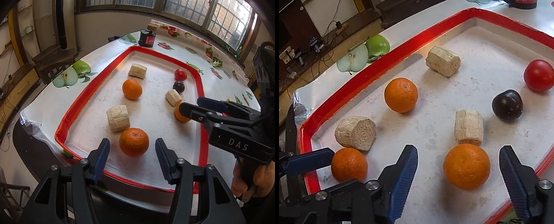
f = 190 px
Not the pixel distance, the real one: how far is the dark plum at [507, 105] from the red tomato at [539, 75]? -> The straight-line distance between the dark plum at [507, 105] and the red tomato at [539, 75] is 0.05 m.
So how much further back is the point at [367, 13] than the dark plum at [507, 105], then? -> The depth gap between the dark plum at [507, 105] and the farther point at [367, 13] is 1.52 m.
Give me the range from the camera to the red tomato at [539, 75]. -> From the lens, the red tomato at [539, 75] is about 0.14 m away.
